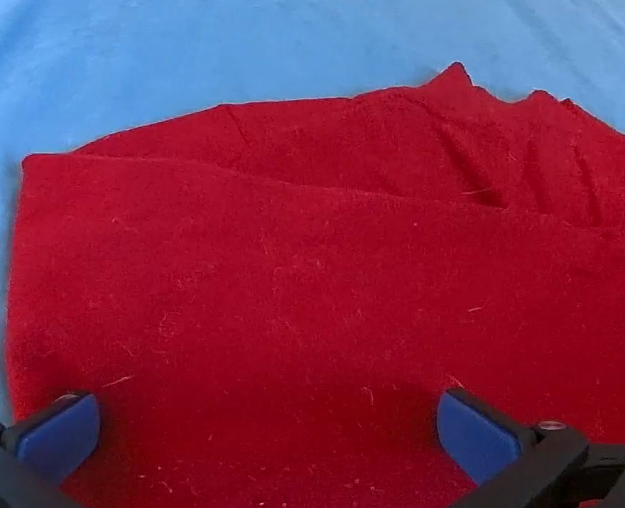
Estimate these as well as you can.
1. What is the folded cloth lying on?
A light blue fabric surface
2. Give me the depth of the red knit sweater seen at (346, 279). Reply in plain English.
About 16.9 cm from the camera.
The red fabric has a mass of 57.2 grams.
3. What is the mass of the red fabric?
The red fabric has a mass of 57.2 grams.
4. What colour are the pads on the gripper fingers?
Blue
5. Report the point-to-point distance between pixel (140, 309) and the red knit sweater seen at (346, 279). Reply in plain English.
Straight line: 6.5 cm.
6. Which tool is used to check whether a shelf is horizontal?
A spirit level
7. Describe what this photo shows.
A piece of red fabric, folded over and covered with small bits of lint, fills most of the view. It rests on a smooth, light blue surface that looks like cloth. Two gripper fingers with blue pads reach in from the bottom corners.
